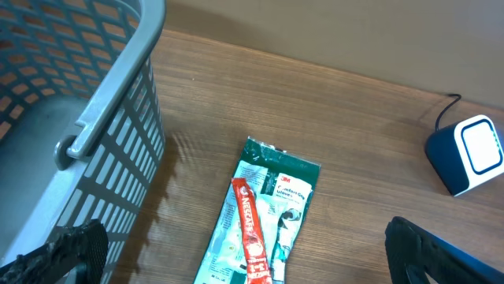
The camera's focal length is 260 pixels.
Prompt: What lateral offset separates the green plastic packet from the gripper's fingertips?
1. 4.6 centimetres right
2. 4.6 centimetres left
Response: 1.

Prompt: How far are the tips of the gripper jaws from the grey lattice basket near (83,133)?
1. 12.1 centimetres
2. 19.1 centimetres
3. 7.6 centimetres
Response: 1.

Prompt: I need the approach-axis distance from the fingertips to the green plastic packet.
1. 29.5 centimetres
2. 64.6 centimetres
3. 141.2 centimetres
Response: 1.

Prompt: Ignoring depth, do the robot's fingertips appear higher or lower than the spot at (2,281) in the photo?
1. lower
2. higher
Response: 2.

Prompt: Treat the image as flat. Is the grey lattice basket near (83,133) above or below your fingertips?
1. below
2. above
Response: 2.

